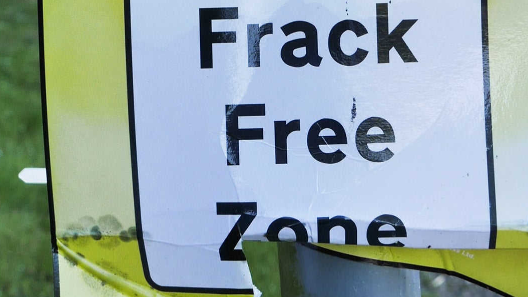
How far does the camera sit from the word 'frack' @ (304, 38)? Somewhere near 78.0 centimeters.
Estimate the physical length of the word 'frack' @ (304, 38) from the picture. 11.8 centimeters.
